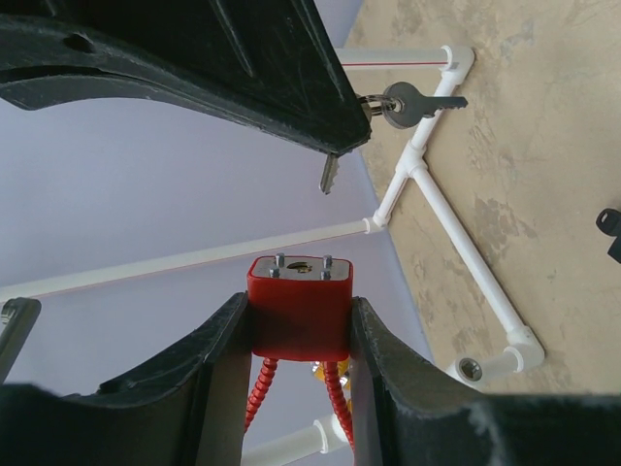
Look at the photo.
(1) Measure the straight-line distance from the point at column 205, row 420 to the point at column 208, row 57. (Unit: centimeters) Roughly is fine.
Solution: 9
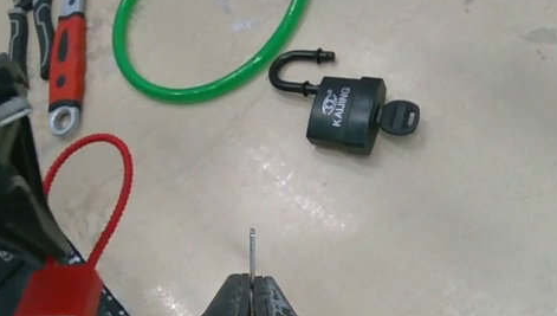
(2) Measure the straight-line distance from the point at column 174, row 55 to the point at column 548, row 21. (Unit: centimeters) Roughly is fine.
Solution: 31
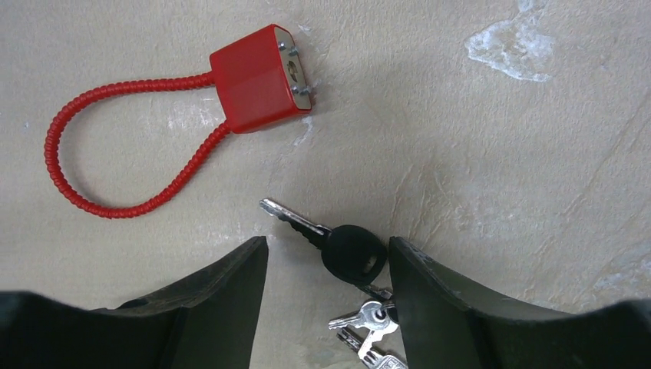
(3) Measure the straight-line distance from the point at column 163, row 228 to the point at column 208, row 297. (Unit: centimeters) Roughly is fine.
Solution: 11
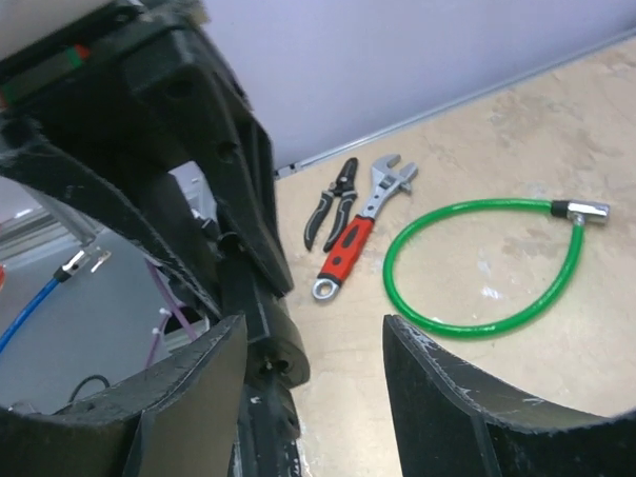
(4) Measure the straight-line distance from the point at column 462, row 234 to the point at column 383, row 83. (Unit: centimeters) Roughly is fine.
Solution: 31
